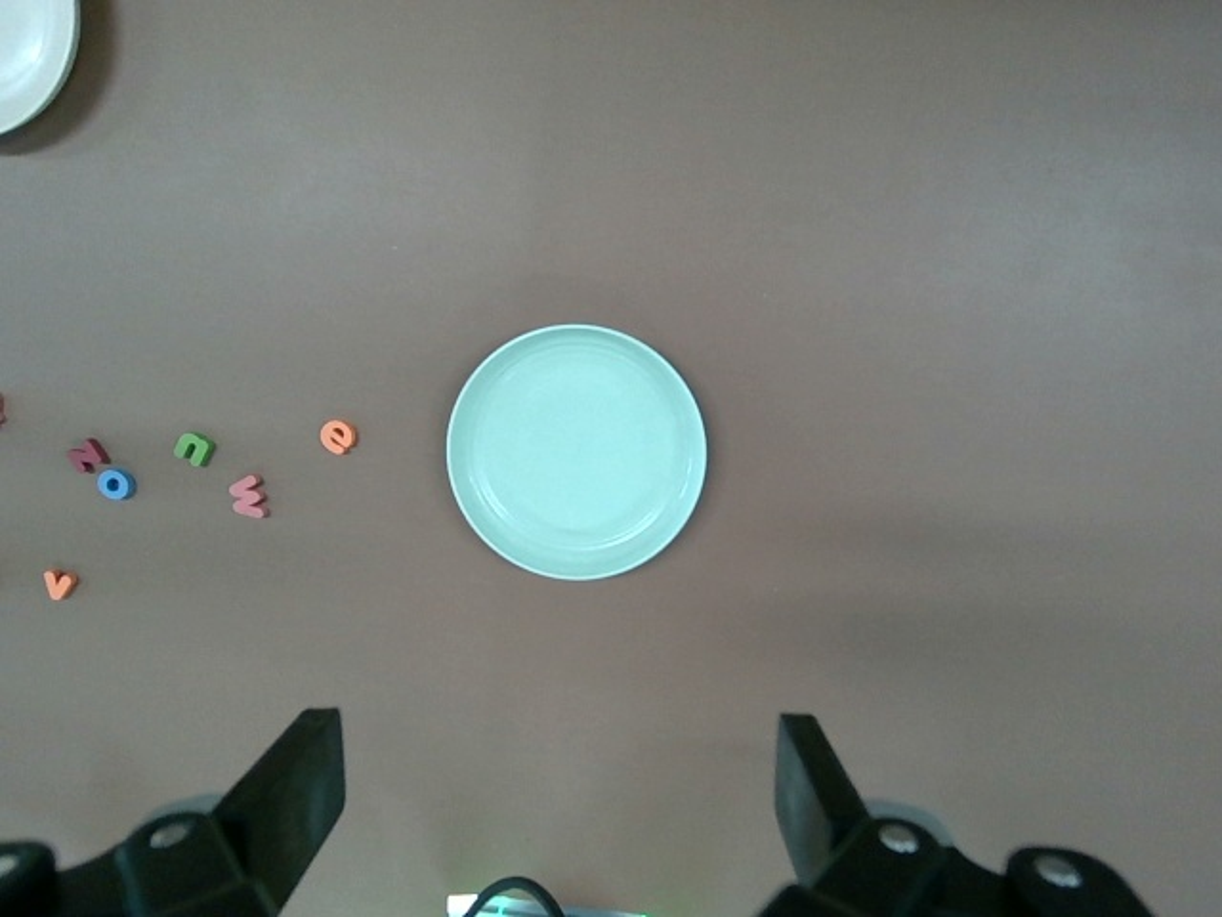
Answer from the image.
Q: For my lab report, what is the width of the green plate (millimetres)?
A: 200 mm
